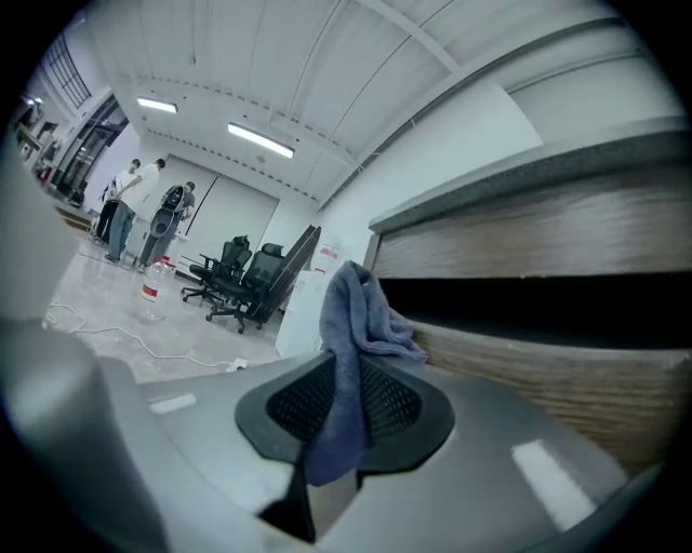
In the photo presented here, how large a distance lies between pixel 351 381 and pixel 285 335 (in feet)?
4.557

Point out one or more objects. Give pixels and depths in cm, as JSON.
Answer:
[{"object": "blue-grey cloth", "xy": [353, 324], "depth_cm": 10.0}]

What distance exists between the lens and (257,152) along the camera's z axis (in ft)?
7.546

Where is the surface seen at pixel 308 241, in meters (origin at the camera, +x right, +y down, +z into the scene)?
(-0.626, -0.501, 2.311)

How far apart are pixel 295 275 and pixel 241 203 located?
7.277 ft

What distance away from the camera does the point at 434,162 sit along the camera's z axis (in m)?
0.886

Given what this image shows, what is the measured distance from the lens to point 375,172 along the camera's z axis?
1678mm

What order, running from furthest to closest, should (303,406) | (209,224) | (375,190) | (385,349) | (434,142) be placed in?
(209,224) > (375,190) > (434,142) > (385,349) > (303,406)

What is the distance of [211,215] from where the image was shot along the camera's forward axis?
2563mm

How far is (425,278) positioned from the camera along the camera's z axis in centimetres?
9.8

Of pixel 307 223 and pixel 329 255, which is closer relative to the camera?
pixel 329 255

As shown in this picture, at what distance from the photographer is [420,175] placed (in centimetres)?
98.0

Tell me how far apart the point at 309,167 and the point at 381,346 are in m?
3.182

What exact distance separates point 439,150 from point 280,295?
2302 millimetres

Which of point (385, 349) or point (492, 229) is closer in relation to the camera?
point (492, 229)

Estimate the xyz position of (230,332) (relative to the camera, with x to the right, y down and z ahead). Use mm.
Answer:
(-1146, 542, 1289)

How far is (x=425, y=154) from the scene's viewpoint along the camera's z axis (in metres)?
0.989

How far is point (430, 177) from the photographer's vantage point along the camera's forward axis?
87.9cm
